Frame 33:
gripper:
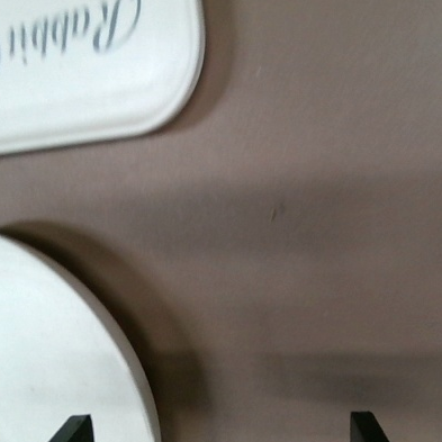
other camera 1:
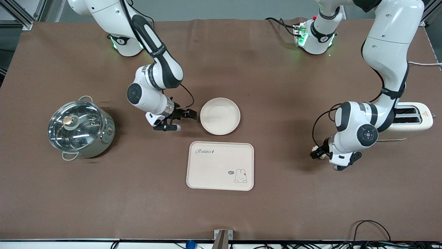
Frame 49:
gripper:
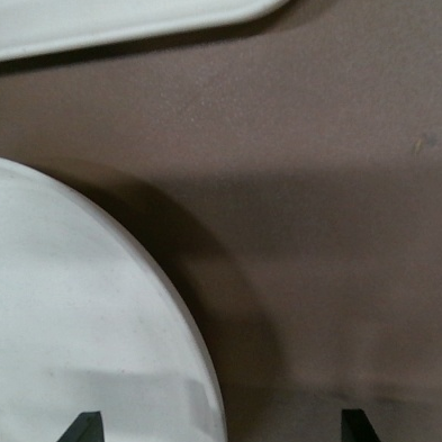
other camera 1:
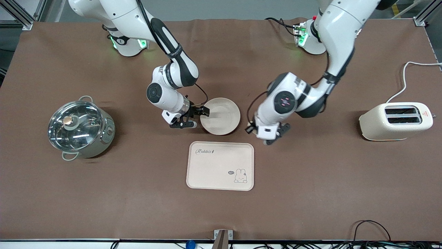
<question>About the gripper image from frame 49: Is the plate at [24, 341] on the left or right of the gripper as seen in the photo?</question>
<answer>left</answer>
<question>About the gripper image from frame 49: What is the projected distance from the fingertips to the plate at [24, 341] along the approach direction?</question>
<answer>around 4.6 centimetres</answer>
